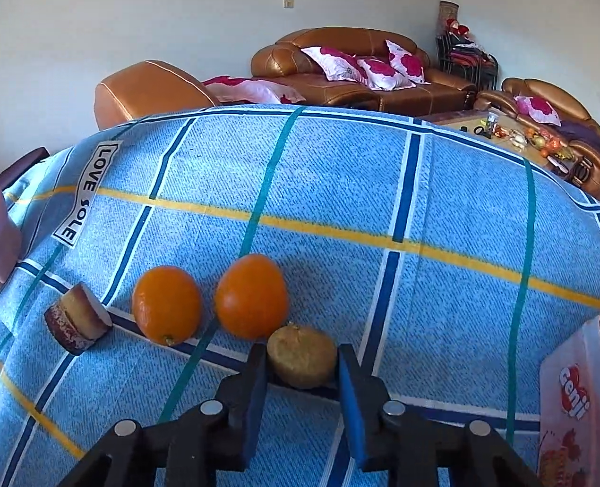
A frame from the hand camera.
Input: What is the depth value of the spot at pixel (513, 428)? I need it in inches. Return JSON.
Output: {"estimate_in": 3.4}
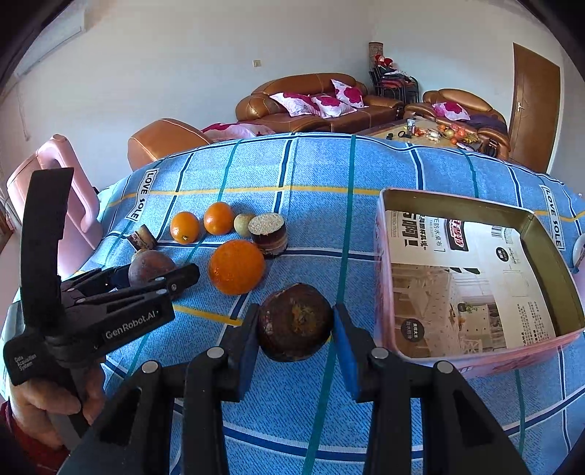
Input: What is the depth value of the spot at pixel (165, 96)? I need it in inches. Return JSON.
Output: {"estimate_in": 57.1}
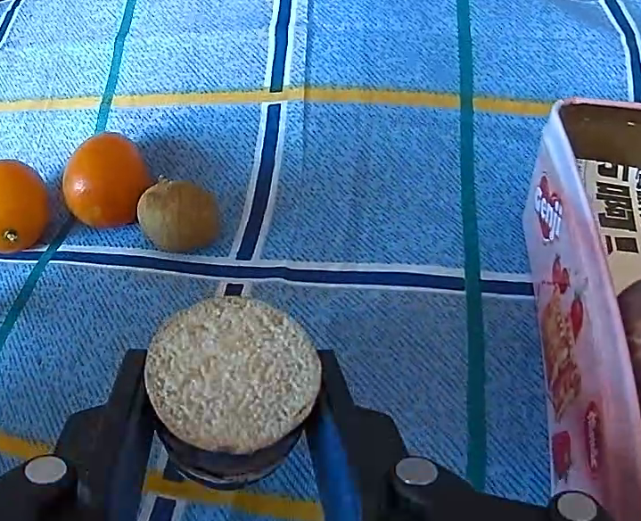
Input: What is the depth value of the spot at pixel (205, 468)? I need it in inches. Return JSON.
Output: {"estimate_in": 3.8}
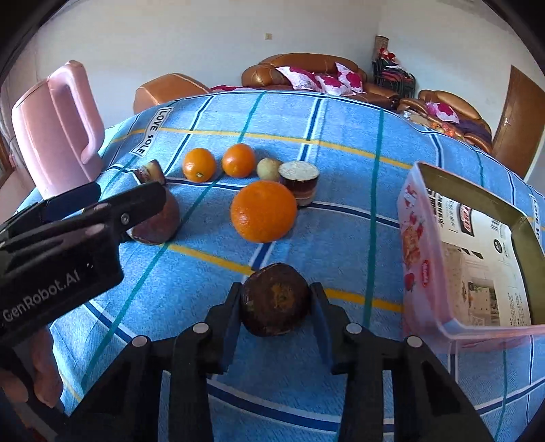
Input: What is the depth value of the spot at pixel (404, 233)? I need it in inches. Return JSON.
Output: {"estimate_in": 5.8}
